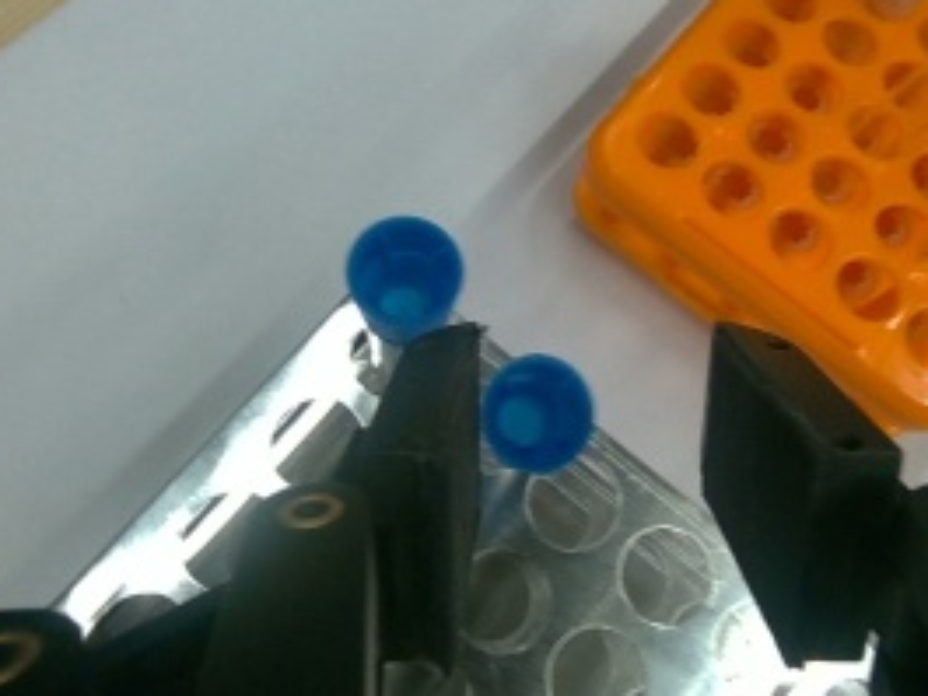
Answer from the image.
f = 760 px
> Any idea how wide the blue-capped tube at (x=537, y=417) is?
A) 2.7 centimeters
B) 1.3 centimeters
B
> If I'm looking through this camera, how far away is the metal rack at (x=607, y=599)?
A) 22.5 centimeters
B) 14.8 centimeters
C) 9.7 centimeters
B
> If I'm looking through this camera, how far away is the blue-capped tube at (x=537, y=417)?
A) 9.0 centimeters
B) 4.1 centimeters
A
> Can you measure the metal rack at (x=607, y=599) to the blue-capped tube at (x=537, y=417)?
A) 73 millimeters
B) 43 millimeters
A
